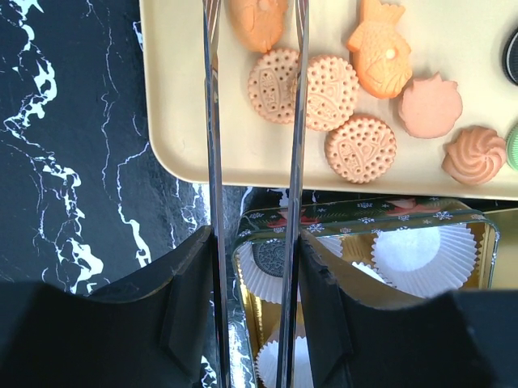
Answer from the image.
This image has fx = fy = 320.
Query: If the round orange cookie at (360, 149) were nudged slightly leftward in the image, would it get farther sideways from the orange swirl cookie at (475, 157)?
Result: yes
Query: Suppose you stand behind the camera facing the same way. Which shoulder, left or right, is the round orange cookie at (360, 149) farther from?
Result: left
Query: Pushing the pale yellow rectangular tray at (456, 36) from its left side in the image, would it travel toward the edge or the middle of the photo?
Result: the edge
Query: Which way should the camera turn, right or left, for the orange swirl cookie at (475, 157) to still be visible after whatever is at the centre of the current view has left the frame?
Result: right
